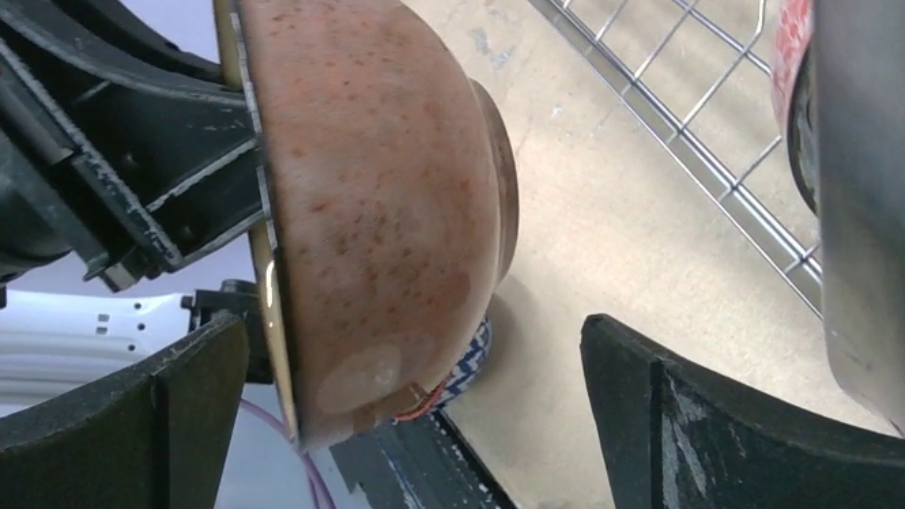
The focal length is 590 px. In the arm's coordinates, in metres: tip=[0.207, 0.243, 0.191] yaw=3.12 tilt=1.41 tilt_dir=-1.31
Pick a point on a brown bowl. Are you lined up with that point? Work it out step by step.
Brown bowl: at (383, 241)
Going straight down, the gripper lands at: (798, 381)
Gap right in the image ≈ 0.034 m, after correcting for the viewing angle (in raw pixels, the point is left of the landing spot)
Gap up in the image ≈ 0.005 m
Image right, in the arm's axes = (cos(yaw), sin(yaw)) = (cos(3.12), sin(3.12)) = (-1.000, 0.022)
Image up, in the arm's axes = (-sin(yaw), cos(yaw)) = (-0.022, -1.000)
Move = gap right × image right + gap up × image up = 0.034 × (-1.000, 0.022) + 0.005 × (-0.022, -1.000) = (-0.034, -0.004) m
Goal = tip + move = (0.207, 0.243) + (-0.034, -0.004) = (0.173, 0.239) m
Distance to move = √((-0.034)² + (-0.004)²) = 0.034 m
Lined up (within 0.02 m)? 0.034 ≥ 0.02, so no
